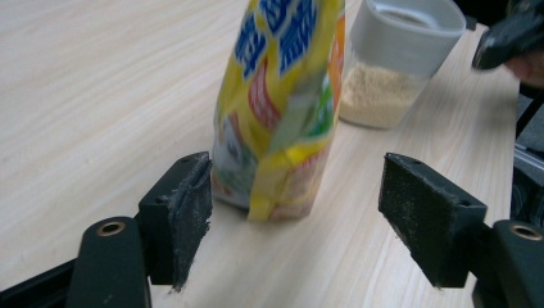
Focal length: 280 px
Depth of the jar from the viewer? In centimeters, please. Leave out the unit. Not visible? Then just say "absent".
21.0
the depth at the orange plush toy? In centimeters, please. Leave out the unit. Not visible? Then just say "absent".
absent
